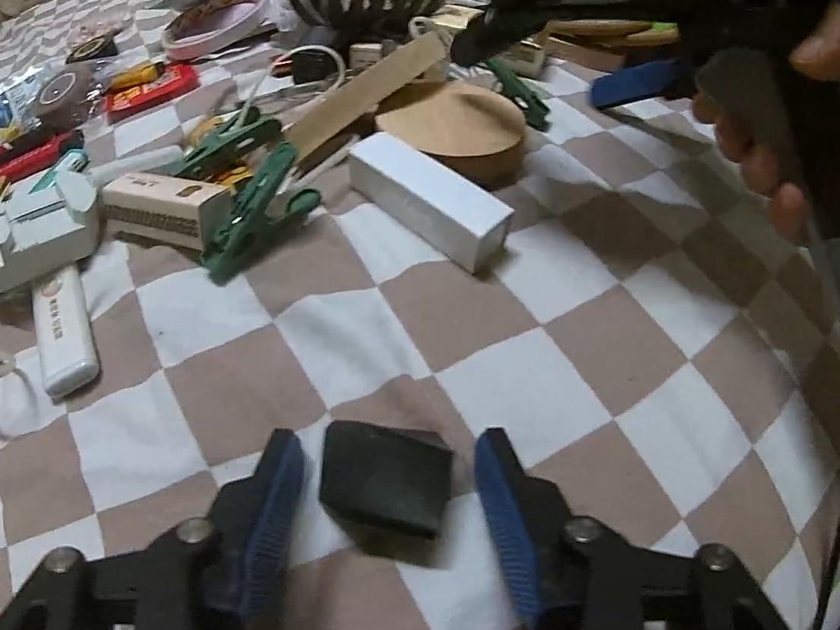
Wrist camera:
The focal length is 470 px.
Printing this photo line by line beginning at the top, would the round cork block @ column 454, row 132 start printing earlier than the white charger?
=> Yes.
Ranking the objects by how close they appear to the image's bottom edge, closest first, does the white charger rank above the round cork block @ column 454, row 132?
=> Yes.
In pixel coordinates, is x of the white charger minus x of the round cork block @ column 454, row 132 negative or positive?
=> Negative.
